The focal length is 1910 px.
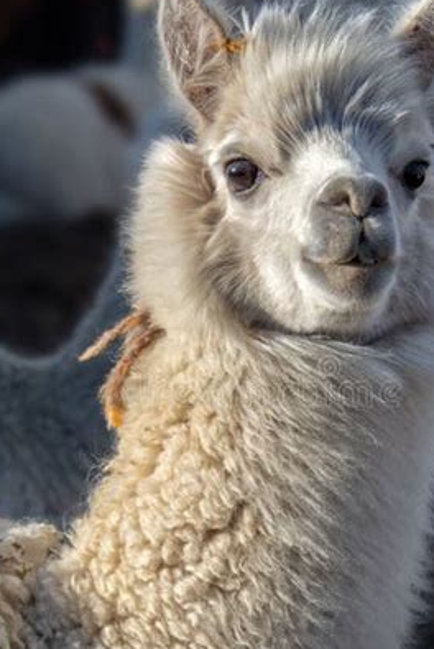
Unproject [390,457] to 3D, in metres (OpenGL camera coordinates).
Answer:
(0.21, -0.16, -2.27)

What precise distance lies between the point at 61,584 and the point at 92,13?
1062cm

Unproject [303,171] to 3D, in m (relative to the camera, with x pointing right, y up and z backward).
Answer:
(0.10, 0.18, -2.28)

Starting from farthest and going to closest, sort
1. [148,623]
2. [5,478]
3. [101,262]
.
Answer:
[101,262] > [5,478] > [148,623]

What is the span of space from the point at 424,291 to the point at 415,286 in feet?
0.06

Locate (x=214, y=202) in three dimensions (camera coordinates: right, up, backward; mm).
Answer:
(-3, 149, -2340)

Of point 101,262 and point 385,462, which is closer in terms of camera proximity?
point 385,462

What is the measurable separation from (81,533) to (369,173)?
567 millimetres

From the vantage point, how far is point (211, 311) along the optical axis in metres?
2.29

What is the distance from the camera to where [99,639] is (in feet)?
7.38

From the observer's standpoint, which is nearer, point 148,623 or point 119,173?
point 148,623

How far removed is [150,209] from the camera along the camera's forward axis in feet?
7.77

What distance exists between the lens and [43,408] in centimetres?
368

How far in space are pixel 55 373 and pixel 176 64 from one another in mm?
1439

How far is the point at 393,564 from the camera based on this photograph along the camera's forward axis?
7.47 ft

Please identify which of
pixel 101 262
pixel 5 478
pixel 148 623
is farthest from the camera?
pixel 101 262

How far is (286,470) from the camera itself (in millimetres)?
2241

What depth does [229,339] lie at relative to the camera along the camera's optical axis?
2.28 meters

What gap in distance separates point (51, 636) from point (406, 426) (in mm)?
494

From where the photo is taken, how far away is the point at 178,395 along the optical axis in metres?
2.30

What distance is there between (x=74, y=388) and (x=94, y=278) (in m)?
4.82

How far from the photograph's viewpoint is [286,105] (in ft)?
7.55
